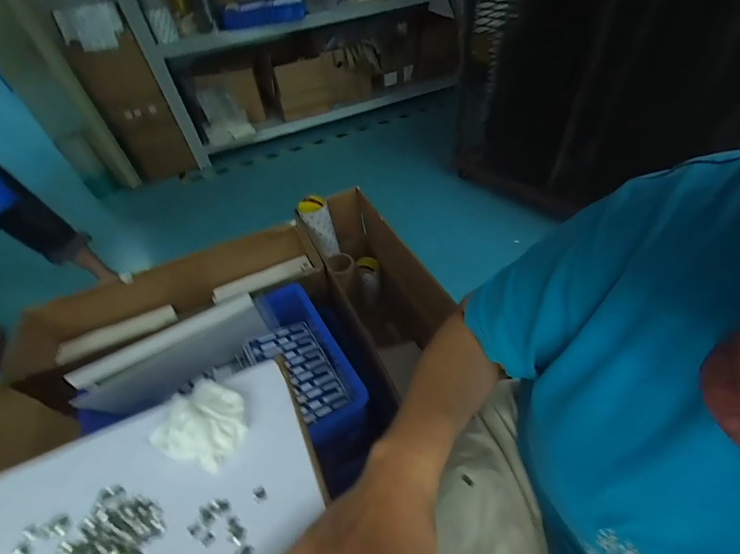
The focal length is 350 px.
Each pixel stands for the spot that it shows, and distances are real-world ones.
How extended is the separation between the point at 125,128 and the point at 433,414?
2.22 meters

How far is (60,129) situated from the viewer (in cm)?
165.4

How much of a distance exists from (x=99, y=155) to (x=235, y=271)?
4.574 ft

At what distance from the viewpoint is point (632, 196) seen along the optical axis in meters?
0.21

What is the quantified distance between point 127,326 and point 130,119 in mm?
1396

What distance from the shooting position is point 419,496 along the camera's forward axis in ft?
0.79

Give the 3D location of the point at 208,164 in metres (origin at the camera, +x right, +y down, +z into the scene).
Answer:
(-0.965, -0.672, 2.122)

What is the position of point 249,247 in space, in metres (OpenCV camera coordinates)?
(-0.345, -0.083, 1.012)

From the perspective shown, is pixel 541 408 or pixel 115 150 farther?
pixel 115 150

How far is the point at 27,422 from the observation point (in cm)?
53.3

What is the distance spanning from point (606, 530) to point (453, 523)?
0.13 meters

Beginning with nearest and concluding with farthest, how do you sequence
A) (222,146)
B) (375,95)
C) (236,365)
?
(236,365)
(222,146)
(375,95)

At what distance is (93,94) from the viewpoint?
167.5cm

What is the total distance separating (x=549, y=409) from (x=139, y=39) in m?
2.17

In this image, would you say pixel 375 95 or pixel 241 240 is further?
pixel 375 95

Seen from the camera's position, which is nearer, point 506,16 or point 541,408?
point 541,408

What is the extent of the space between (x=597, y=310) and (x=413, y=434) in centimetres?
15.8

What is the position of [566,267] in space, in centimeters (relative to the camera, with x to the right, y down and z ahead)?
(13.2, -0.7, 23.7)

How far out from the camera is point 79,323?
93.0cm

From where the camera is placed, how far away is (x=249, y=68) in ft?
6.59

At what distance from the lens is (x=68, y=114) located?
1620mm

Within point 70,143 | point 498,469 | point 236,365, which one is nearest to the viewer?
point 498,469

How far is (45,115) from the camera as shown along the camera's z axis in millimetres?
1637
